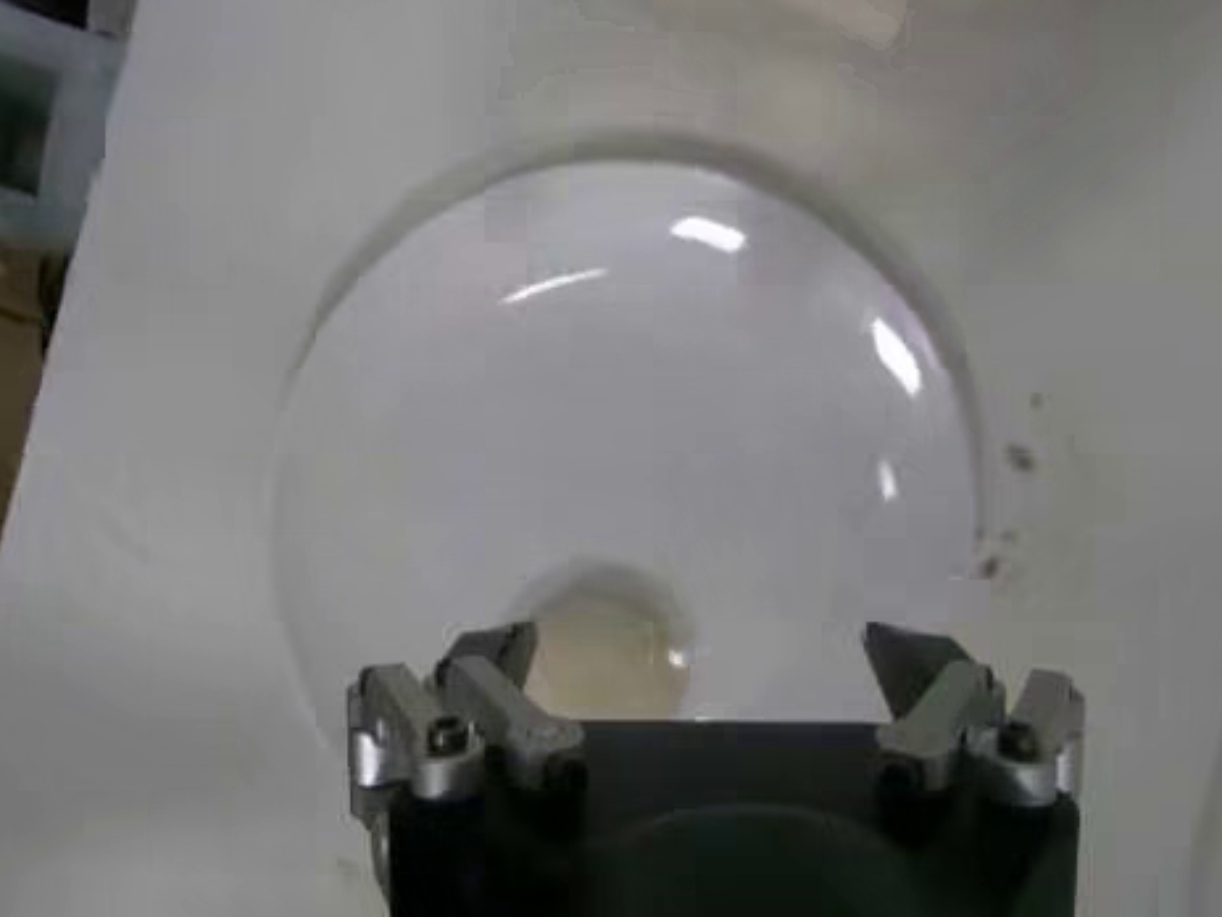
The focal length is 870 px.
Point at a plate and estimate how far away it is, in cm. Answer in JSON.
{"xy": [601, 422], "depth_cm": 39.5}
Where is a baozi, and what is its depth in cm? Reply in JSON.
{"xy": [601, 639], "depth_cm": 39.8}
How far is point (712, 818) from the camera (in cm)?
13.7
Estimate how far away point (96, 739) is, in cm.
37.4
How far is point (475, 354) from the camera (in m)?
0.383
